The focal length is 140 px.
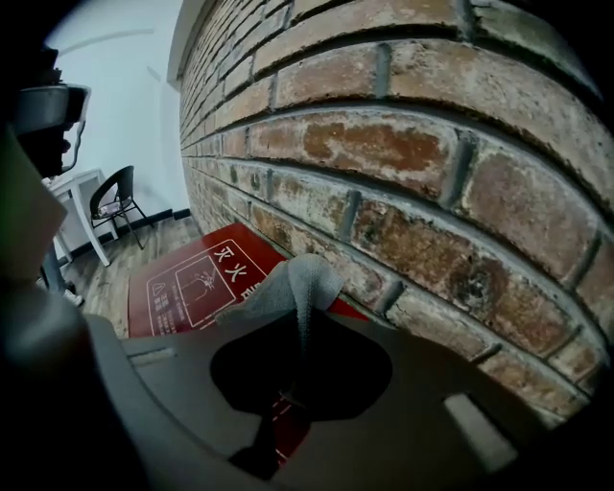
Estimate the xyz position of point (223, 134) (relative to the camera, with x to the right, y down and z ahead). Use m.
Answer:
(-0.177, -0.220, 0.233)

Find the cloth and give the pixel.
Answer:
(294, 283)

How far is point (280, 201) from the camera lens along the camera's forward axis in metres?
0.17

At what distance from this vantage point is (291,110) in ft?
0.38

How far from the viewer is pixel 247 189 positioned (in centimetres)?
22.8

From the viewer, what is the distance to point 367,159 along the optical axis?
0.09 metres

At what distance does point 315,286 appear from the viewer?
101mm

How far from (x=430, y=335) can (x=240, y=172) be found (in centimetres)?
33.7

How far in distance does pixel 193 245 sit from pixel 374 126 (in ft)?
0.80

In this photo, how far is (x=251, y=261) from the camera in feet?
0.53

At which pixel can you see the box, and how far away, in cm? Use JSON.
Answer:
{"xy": [191, 283], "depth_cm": 12.7}

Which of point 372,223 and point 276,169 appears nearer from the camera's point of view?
point 372,223

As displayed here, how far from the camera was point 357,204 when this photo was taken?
0.359 feet

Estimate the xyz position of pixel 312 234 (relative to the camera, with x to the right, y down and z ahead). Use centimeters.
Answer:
(0.4, -0.7, 15.7)

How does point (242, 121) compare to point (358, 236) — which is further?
point (242, 121)

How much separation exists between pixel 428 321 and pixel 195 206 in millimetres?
1312

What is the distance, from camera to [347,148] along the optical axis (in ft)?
0.32

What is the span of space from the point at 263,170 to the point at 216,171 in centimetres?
24.6

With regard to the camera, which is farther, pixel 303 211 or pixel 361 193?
pixel 303 211
